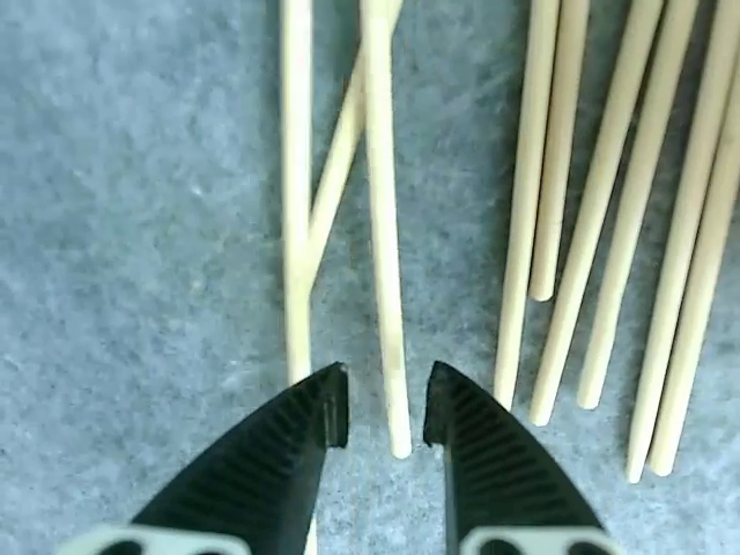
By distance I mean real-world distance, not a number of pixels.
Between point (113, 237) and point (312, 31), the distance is seven centimetres.
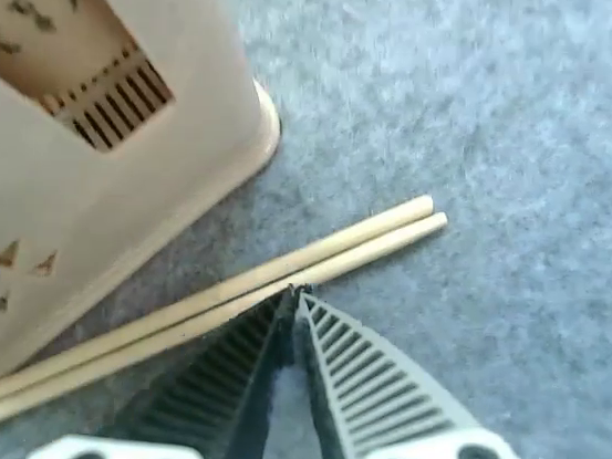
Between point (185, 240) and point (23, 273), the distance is five centimetres.
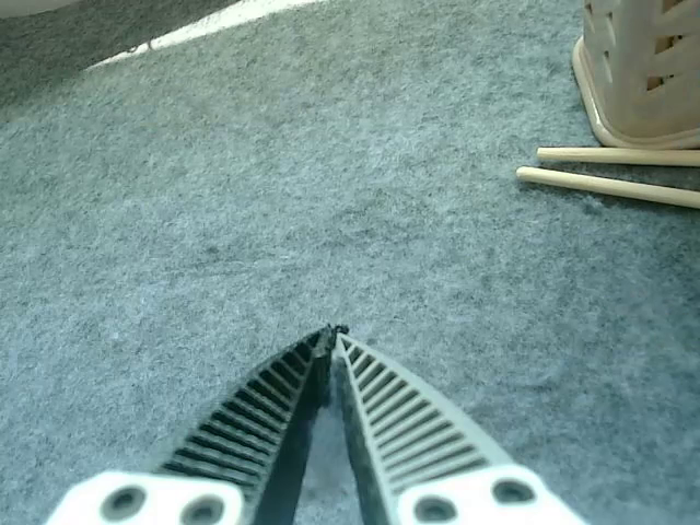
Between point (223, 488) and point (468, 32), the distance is twenty-four centimetres.
